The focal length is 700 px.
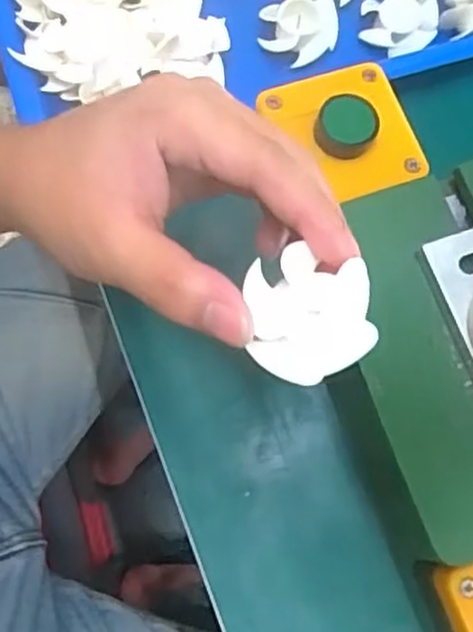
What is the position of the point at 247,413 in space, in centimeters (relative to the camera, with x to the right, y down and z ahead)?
(0.5, 4.9, 35.6)

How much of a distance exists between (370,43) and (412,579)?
0.287m

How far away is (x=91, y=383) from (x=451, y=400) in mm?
337

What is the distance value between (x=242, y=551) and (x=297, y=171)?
0.198m

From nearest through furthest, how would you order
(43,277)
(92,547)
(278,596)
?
(278,596) → (43,277) → (92,547)

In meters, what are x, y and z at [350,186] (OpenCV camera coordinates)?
(0.053, -0.061, 0.328)

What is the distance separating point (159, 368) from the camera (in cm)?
35.3

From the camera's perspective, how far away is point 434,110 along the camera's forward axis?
0.408 metres

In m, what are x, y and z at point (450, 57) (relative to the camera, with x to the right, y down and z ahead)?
(0.116, -0.140, 0.381)

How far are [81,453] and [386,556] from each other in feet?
1.926

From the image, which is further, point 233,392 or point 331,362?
point 233,392

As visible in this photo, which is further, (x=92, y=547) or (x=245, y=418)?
(x=92, y=547)

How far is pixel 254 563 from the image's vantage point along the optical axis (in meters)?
0.341

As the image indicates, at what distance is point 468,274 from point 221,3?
21.8cm

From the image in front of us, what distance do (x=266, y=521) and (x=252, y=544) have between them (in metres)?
0.013

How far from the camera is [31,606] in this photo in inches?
18.93

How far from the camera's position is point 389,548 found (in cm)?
34.8

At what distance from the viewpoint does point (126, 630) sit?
20.64 inches

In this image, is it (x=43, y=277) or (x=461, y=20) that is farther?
(x=43, y=277)

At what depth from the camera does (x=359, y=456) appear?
35.6cm

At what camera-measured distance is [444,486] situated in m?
0.297

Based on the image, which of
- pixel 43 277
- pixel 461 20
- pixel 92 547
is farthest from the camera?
pixel 92 547

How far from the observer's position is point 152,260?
221 millimetres
